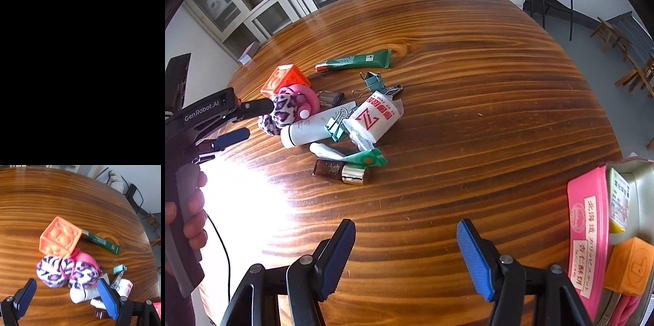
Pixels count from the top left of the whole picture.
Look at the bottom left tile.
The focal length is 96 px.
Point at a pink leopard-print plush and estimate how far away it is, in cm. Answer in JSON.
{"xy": [65, 273], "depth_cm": 12.7}
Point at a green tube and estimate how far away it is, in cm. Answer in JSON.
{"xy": [102, 242], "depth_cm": 21.3}
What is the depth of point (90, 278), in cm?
12.6
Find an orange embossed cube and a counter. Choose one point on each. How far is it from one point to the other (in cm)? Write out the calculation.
Orange embossed cube: at (60, 238), depth ≈ 14.3 cm
Counter: at (3, 214), depth ≈ 18.1 cm
Gap across the image ≈ 16.2 cm
Depth gap = 18.1 - 14.3 = 3.8 cm
Total distance = sqrt(gap across the image^2 + depth gap^2) = sqrt(16.2^2 + 3.8^2) = 16.6 cm
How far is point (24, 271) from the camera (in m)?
0.16
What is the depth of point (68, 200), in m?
0.26
